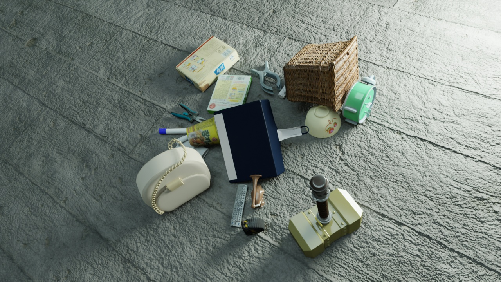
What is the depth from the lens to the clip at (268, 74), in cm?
132.3
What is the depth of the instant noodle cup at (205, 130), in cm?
122.0
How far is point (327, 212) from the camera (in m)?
0.834
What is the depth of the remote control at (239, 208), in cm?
110.9
